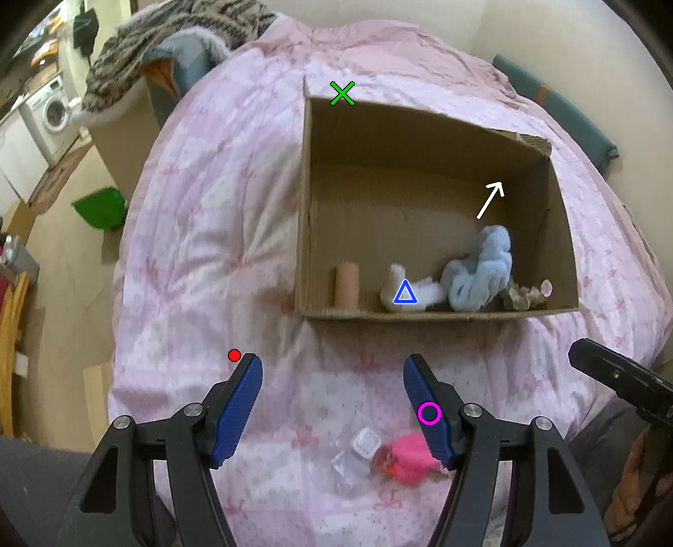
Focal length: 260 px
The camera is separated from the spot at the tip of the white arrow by 29.7 centimeters.
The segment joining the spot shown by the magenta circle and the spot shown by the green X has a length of 65.4 centimeters.
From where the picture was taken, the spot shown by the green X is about 52.4 centimeters away.
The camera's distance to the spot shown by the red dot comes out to 21.6 centimeters.
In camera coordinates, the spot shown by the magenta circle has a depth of 7.9 centimeters.
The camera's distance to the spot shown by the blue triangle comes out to 24.8 centimeters.
